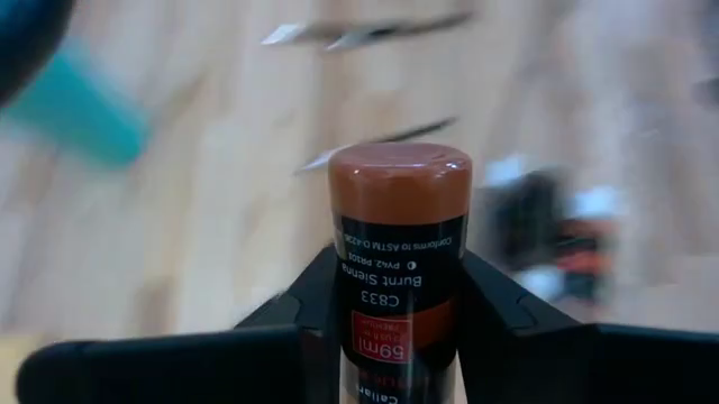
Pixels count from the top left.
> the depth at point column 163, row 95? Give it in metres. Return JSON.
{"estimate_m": 0.331}
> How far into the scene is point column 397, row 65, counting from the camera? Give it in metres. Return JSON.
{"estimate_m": 0.344}
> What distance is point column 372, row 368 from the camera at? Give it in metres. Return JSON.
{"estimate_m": 0.082}
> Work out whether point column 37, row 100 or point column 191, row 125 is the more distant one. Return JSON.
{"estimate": "point column 191, row 125"}
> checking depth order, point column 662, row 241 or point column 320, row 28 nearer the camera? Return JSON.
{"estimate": "point column 662, row 241"}
